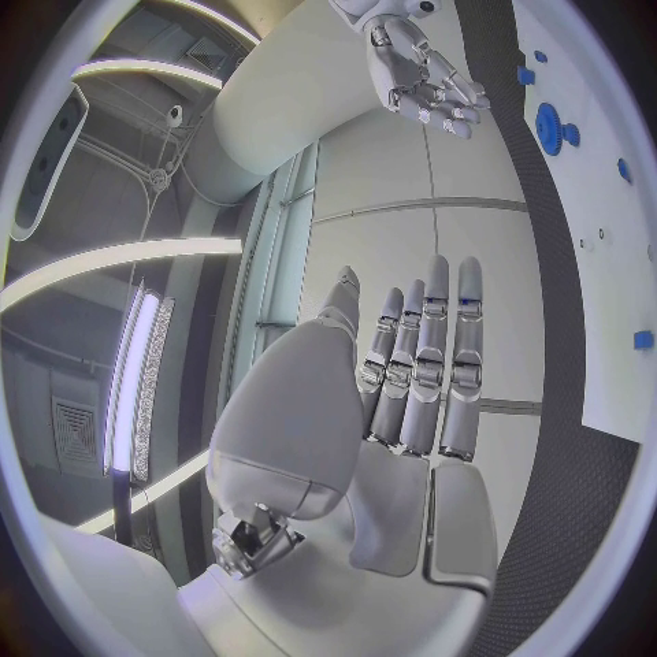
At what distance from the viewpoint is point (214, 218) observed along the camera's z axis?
163.6cm

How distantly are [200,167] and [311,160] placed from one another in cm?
127.9

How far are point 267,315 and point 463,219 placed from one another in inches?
76.54

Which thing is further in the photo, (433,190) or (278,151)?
(278,151)

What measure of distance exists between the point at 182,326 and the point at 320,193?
1631 mm

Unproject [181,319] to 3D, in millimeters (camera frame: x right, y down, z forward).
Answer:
(-1487, -94, 1473)

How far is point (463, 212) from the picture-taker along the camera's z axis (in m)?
0.77

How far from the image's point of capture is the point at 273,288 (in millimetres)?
2037

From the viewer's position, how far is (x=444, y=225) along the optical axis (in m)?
0.82

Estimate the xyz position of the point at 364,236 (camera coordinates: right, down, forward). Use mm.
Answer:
(198, -468, 1067)

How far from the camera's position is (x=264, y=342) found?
1.99m

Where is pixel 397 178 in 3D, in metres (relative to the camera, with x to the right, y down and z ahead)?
(0.407, -0.765, 0.970)

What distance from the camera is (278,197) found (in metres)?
2.02

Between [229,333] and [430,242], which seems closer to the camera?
[430,242]

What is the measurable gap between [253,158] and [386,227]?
1236 mm

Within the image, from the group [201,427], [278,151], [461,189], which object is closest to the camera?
[461,189]

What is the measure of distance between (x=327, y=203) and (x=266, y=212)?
1059 millimetres

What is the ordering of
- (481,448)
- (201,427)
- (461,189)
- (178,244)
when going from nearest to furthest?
1. (481,448)
2. (461,189)
3. (178,244)
4. (201,427)

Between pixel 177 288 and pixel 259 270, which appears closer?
pixel 177 288

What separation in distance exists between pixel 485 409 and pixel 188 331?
2359 millimetres

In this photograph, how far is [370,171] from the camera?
1.07m

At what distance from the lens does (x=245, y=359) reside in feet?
6.39

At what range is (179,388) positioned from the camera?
1.50 metres
